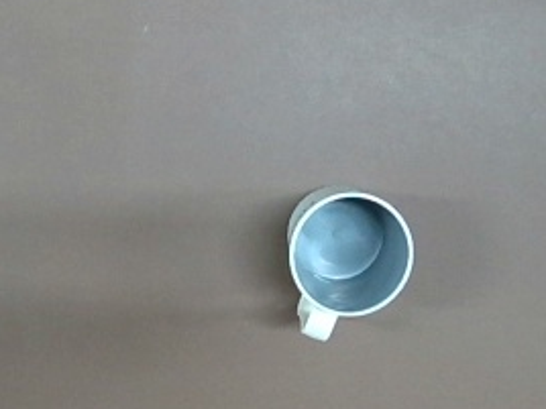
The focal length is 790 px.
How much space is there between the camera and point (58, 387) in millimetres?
637

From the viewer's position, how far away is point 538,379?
2.105 ft

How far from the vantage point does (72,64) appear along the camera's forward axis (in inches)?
23.82

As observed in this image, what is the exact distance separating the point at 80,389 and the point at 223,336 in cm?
12.4

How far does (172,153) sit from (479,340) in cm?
28.4

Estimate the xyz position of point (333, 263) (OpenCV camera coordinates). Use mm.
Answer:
(46, 45, 617)

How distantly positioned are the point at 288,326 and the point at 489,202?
185 mm

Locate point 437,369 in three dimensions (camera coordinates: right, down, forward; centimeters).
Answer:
(12.9, 13.1, 64.0)

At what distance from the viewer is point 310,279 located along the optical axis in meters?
0.598

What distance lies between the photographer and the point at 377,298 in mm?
562

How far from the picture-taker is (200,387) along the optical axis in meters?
0.639

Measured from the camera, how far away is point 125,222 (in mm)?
621

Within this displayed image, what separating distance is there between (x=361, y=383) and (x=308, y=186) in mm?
164

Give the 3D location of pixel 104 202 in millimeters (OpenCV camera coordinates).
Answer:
(-134, -2, 619)

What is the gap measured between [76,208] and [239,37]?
18.6 centimetres

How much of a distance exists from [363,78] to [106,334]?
28.8 cm

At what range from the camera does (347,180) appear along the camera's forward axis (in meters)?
0.621

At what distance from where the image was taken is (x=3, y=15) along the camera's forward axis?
1.966ft
